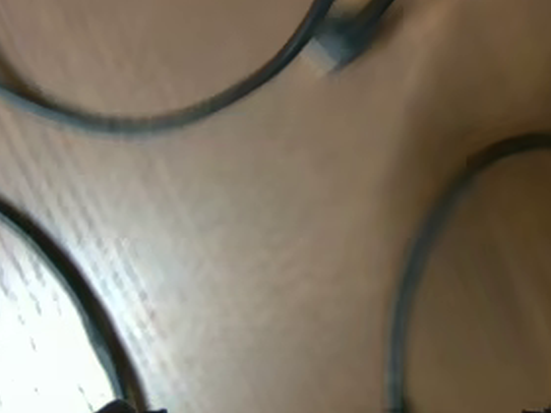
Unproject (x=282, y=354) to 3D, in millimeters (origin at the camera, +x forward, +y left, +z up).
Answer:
(215, -3, -50)

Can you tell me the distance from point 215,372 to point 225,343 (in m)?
0.011

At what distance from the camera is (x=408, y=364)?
0.698ft

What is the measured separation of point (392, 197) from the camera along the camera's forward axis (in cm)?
20.9

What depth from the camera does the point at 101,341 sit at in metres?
0.217

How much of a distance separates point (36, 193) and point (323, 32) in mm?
106

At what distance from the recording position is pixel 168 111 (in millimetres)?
211

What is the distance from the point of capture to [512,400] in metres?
0.212

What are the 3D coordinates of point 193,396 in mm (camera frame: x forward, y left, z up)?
(217, 27, -64)

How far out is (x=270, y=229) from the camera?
0.212 meters

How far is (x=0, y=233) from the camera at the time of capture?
21.6cm

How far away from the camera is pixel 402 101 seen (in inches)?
8.16

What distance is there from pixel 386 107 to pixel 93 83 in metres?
0.094

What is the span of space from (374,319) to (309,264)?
0.094ft

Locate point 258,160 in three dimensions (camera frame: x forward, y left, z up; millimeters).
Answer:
(211, 5, 15)

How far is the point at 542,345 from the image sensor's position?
0.210 metres

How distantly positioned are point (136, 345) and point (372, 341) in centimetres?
7.8

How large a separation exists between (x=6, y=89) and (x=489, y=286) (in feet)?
0.554
